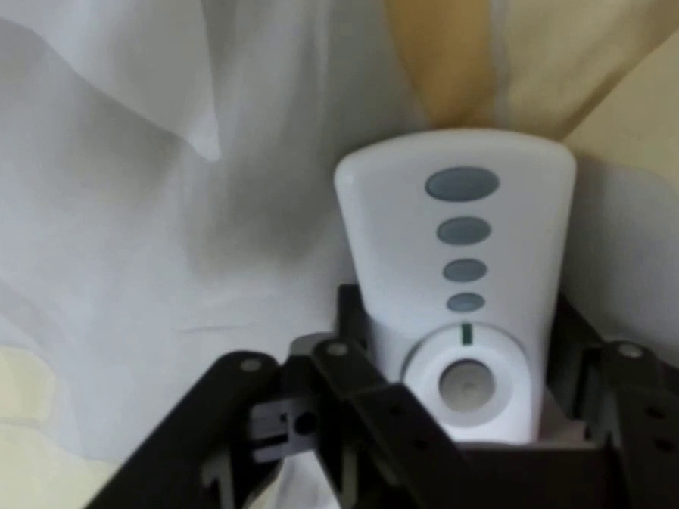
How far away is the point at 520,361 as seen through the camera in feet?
0.460

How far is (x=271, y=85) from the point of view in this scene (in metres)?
0.140

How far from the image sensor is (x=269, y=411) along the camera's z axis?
0.368ft

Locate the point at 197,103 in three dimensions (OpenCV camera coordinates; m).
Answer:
(-0.036, -0.039, 0.142)

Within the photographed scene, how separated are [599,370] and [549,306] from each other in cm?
2.4

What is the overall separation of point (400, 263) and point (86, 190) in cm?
8.9

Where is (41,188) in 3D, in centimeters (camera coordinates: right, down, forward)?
(-8.2, -1.8, 15.4)

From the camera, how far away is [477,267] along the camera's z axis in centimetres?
13.3

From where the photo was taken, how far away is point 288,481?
17.3cm

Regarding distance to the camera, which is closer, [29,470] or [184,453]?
[184,453]

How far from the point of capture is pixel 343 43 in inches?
5.30

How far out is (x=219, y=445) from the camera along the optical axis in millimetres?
93

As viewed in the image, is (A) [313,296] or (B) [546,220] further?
(A) [313,296]

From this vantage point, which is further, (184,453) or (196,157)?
(196,157)

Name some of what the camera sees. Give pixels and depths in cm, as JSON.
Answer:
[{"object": "white remote", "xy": [461, 286], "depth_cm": 13.5}]

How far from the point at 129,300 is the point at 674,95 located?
0.157 meters

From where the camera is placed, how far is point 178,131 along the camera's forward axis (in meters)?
0.146

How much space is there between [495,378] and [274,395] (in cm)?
6.0
